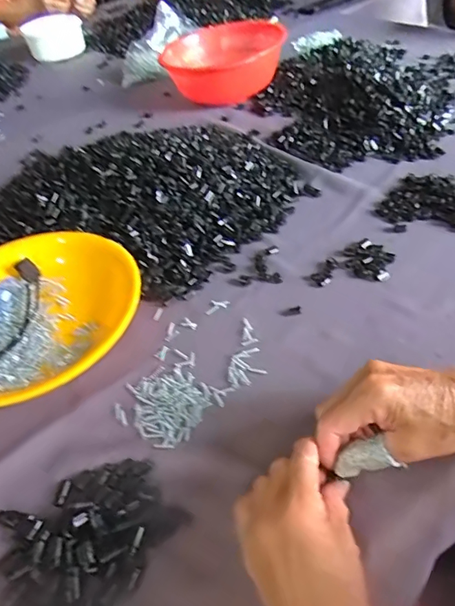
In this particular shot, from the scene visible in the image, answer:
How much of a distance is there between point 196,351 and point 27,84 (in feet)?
3.328

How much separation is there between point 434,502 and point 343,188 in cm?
42.1

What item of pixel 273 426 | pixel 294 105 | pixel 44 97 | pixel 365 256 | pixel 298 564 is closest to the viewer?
pixel 298 564

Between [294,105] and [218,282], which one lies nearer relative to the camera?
[218,282]

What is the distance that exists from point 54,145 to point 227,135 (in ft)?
1.119

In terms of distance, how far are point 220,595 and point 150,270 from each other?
1.111 ft

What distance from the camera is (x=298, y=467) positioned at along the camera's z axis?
1.015ft

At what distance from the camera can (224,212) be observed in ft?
1.919

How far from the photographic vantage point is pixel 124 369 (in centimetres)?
45.7

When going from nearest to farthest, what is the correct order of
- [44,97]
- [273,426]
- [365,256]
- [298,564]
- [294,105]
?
[298,564] < [273,426] < [365,256] < [294,105] < [44,97]

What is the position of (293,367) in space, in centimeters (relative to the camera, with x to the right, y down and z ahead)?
(6.2, 6.2, 43.8)

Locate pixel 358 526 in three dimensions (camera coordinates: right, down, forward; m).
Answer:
(0.092, 0.156, 0.323)

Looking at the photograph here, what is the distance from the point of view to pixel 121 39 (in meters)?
1.251

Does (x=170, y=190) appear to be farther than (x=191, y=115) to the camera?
No

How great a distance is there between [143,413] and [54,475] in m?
0.088

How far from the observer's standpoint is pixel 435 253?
0.522 m

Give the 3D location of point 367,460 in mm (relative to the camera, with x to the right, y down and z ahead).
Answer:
(101, 114, 333)

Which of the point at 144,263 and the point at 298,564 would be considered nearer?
the point at 298,564

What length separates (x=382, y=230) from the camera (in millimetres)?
566

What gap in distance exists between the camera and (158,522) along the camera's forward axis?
13.85 inches

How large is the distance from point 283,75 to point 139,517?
809mm

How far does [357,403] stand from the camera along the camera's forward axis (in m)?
0.320

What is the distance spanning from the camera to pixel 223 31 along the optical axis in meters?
0.931
